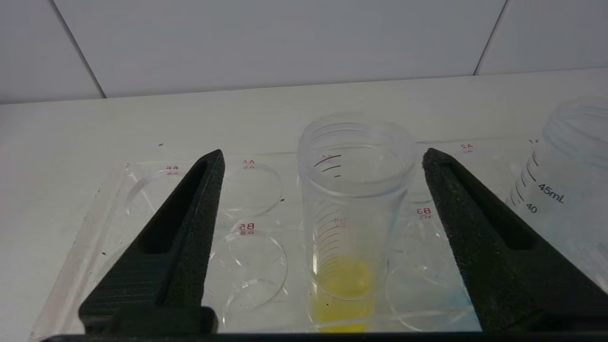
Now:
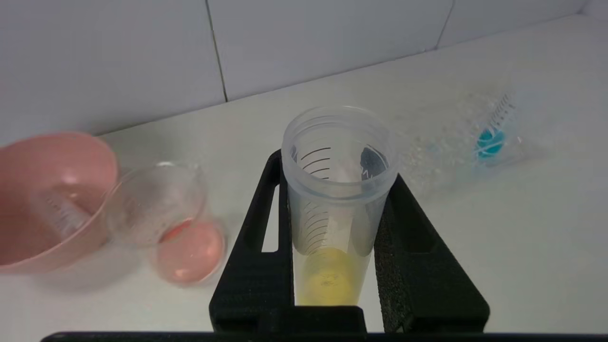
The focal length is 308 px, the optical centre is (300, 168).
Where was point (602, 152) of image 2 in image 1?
out of view
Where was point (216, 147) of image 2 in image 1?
[20, 157]
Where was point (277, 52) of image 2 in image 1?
[166, 32]
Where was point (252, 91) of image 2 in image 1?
[141, 90]
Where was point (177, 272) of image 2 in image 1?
out of view
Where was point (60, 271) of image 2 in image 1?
out of view
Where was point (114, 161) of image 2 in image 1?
out of view
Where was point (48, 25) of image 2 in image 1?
out of view
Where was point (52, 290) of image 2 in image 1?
out of view
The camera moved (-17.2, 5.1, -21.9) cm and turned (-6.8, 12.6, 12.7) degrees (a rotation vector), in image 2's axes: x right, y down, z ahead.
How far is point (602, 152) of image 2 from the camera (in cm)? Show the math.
Match in image 1: out of view, so can't triangulate
Estimated depth ~ 43.1 cm
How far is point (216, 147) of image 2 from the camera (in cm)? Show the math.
Match in image 1: (20, 157)
Lens distortion: small
Without the rotation = (20, 157) rotated by (6.8, -12.6, -12.7) degrees = (-135, 201)
Disparity in x = -135 - 216 = -351 px
Pixels from centre = -135 - 300 = -435 px
Depth = (focal length * move right - pixels from centre * move ahead) / disparity = (308 * (-17.2) - (-435) * (-21.9)) / (-351) = (-5297.6 - 9526.5) / (-351) = -14824.1 / (-351) = 42.2 cm
